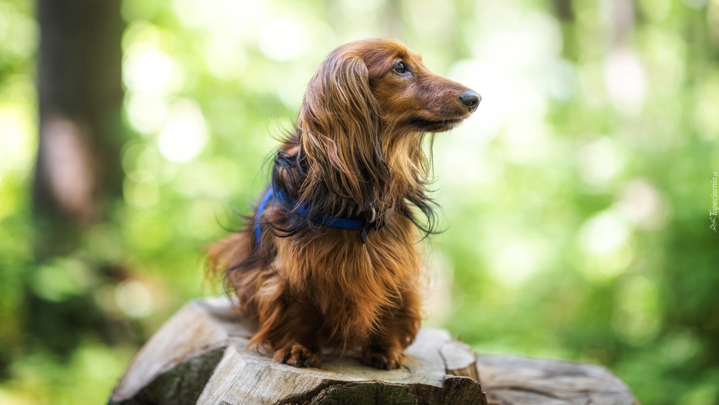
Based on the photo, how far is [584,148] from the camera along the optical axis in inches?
259

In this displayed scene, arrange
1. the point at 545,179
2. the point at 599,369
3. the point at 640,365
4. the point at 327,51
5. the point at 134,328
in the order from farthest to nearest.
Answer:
the point at 327,51, the point at 545,179, the point at 134,328, the point at 640,365, the point at 599,369

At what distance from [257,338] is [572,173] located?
16.9 ft

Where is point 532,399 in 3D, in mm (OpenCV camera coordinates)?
(857, 974, 2781)

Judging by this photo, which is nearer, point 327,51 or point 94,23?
point 94,23

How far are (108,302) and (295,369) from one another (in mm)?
4107

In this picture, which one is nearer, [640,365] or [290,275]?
[290,275]

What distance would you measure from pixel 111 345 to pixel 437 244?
4168 mm

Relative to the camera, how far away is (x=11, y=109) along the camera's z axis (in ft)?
29.4

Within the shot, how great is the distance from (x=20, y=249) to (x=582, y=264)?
5.85 metres

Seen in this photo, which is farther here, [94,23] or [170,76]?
[170,76]

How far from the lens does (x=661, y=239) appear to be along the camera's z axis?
5324mm

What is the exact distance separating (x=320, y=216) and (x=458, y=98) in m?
0.74

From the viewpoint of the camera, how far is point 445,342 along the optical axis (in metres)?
3.02

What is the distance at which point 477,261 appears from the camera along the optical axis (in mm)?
7453

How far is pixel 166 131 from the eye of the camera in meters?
7.04

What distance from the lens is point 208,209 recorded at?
277 inches

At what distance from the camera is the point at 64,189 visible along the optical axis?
573cm

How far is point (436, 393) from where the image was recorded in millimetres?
2182

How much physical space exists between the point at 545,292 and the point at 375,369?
4.50 m

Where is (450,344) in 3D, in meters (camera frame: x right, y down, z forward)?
(0.48, 0.75, 2.98)

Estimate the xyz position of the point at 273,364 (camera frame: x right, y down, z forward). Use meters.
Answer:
(-0.35, 0.65, 2.26)

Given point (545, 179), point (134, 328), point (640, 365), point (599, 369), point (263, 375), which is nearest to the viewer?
point (263, 375)
